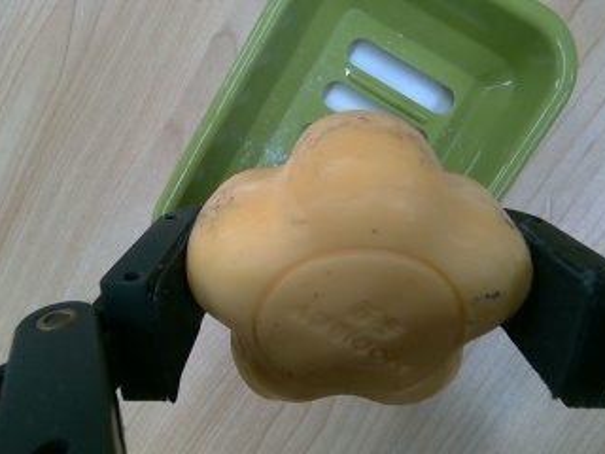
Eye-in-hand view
1. Camera distance of pixel <498, 137>, in cm?
It's roughly 13.1 centimetres from the lens.
2. Please tell me the depth of the orange flower-shaped soap at <358, 275> as seen from the camera. I need it in cm.
Maybe 5.9 centimetres.
3. From this vantage point, how far off is pixel <280, 296>, in cm?
About 6.1 centimetres from the camera.
4. Determine whether pixel <46, 103> or pixel <275, 101> is closer to the camera.
Pixel <275, 101>, I think.
5. Give me the range from the camera to pixel <239, 97>. I need it in cm.
That's 13.0 centimetres.
6. Guess how far pixel <246, 104> is from the lens. I need it in cm.
The depth is 13.5 centimetres.
7. Give the depth of pixel <301, 72> relative to the camera. I need it in cm.
Roughly 14.7 centimetres.
8. Quick check: how far is pixel <301, 72> from the orange flower-shaped soap at <358, 275>, in cm?
10.8 centimetres or so.
